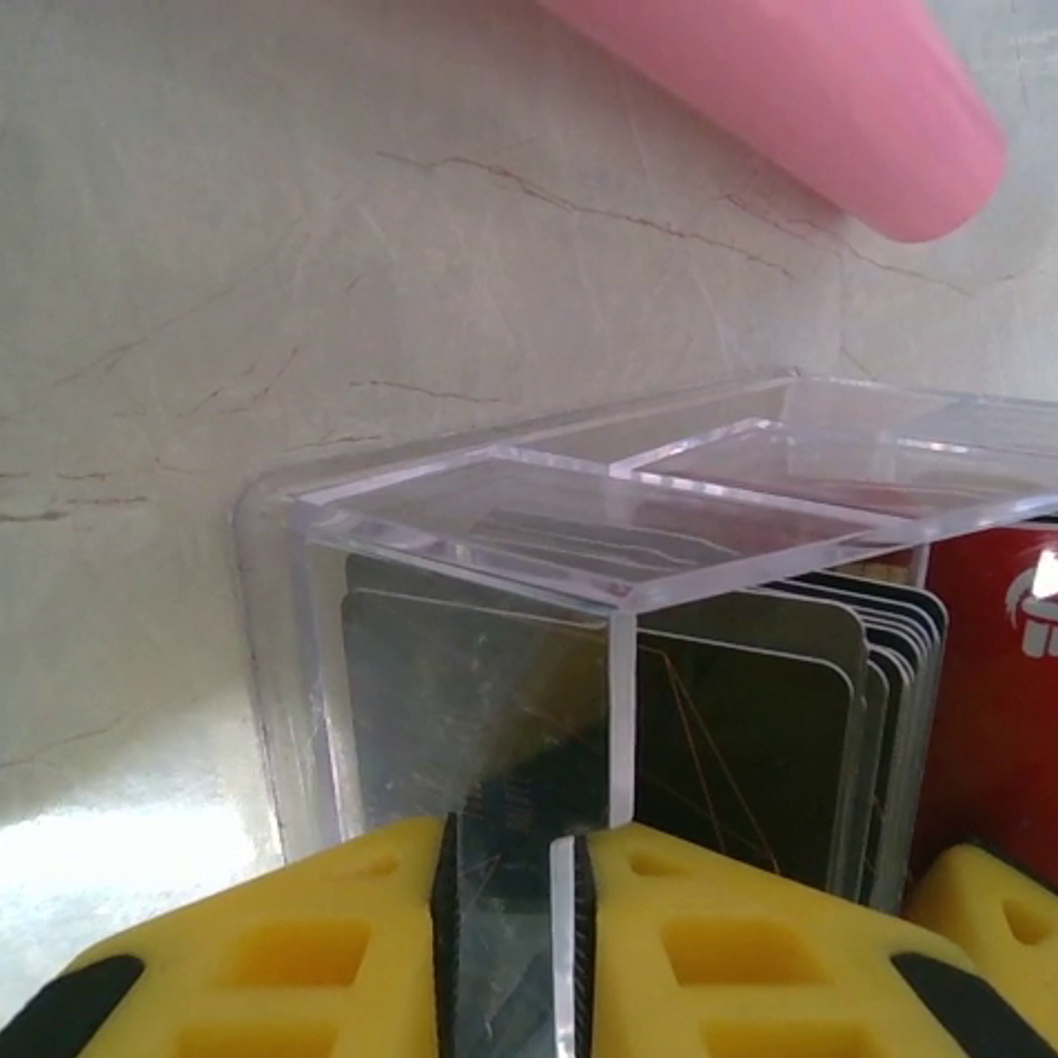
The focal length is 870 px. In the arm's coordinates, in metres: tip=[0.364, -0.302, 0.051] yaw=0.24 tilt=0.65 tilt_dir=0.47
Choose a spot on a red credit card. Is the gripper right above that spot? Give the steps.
Red credit card: at (1054, 604)
Going straight down, the gripper lands at: (513, 864)
Offset right in the picture ≈ 0.049 m
Offset up in the picture ≈ 0.027 m
Picture right, in the arm's axes = (cos(yaw), sin(yaw)) = (cos(0.24), sin(0.24)) = (0.971, 0.238)
Picture up, in the arm's axes = (-sin(yaw), cos(yaw)) = (-0.238, 0.971)
Move = offset right * picture right + offset up * picture up = 0.049 * (0.971, 0.238) + 0.027 * (-0.238, 0.971) = (0.041, 0.038) m
New position = tip + move = (0.364, -0.302) + (0.041, 0.038) = (0.405, -0.264) m
Distance to move = sqrt(0.041^2 + 0.038^2) = 0.056 m
Lined up (within 0.02 m)? 0.056 >= 0.02, so no
